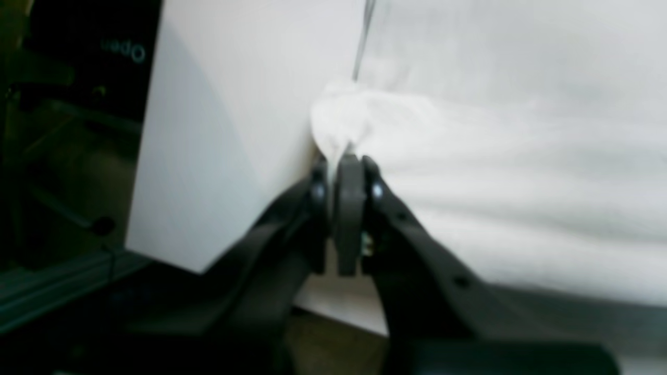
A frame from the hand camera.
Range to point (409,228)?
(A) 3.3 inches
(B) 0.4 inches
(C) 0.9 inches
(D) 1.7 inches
A
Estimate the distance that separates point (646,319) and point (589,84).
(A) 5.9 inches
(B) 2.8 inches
A
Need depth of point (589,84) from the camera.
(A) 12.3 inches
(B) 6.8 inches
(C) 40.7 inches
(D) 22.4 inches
B
